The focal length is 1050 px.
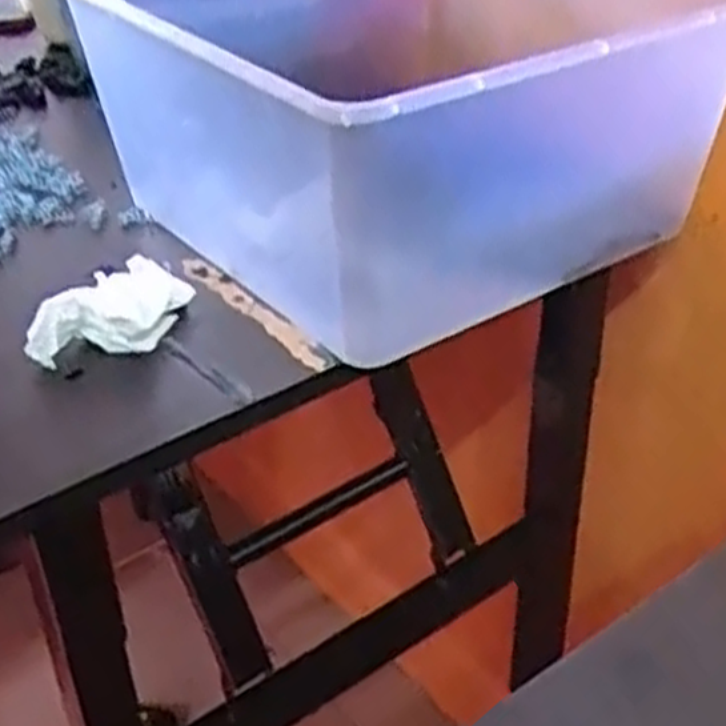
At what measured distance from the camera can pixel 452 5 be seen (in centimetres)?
69.5

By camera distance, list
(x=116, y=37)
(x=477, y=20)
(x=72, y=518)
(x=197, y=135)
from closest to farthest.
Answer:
1. (x=72, y=518)
2. (x=116, y=37)
3. (x=197, y=135)
4. (x=477, y=20)

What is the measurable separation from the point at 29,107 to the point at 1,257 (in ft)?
0.651

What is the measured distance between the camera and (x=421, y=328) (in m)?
0.506

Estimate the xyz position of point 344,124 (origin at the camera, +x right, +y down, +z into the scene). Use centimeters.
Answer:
(-0.7, -9.3, 41.3)

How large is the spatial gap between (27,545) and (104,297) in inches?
5.07

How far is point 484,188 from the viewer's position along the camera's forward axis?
1.529 feet

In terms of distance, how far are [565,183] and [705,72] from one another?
9.8cm

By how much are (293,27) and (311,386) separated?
319 mm

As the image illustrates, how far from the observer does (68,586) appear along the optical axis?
0.499m

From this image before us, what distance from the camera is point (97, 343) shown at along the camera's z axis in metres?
0.521

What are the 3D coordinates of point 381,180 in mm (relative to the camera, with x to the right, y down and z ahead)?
(8, -76, 438)

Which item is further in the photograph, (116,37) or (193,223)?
(193,223)

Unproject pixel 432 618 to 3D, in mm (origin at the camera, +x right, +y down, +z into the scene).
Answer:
(45, 167, 688)

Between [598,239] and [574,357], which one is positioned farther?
[574,357]

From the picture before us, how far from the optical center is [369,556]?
45.31 inches

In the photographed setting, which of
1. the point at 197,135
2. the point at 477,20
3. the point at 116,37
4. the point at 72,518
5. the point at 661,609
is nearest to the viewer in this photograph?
the point at 661,609

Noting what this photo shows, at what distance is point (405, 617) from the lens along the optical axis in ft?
2.225

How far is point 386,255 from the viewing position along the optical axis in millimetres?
467

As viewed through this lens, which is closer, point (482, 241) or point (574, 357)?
point (482, 241)

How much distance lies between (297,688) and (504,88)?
0.383 m

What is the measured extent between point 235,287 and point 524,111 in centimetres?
18.9

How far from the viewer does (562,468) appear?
0.716m
